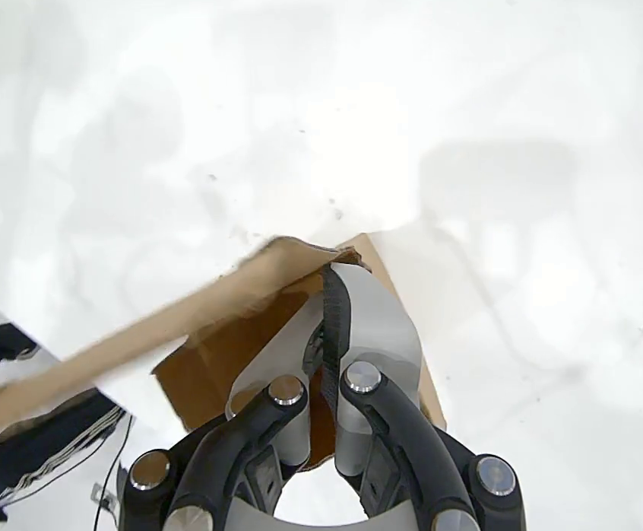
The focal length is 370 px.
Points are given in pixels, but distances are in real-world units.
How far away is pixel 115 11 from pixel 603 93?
0.918ft

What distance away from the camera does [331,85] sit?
0.21 metres

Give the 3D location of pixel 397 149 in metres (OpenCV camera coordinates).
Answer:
(0.038, -0.061, 0.204)

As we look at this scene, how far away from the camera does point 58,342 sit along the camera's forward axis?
1.027 ft

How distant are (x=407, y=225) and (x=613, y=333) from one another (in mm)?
131

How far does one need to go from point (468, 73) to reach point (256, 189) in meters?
0.14

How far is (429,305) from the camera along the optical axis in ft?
0.71

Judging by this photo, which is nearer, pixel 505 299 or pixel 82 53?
pixel 505 299

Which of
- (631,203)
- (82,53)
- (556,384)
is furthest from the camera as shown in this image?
(82,53)

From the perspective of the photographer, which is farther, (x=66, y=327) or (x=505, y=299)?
(x=66, y=327)

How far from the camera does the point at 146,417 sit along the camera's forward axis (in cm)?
30.2

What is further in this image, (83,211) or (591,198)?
(83,211)

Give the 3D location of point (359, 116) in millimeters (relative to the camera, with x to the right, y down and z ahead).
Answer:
(16, -80, 206)

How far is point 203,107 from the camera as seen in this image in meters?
0.23

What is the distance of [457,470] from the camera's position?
71mm

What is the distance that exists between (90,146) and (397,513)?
293mm

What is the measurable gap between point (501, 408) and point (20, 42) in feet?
1.32

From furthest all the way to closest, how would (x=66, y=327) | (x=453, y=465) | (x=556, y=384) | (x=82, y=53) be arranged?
(x=66, y=327) > (x=82, y=53) > (x=556, y=384) > (x=453, y=465)

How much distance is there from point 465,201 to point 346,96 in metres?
0.09

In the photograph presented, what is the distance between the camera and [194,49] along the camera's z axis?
8.79 inches

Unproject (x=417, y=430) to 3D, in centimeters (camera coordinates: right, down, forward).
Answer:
(1.8, 3.4, 7.1)

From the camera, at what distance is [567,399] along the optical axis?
205 mm

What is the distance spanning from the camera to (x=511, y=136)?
0.19 meters
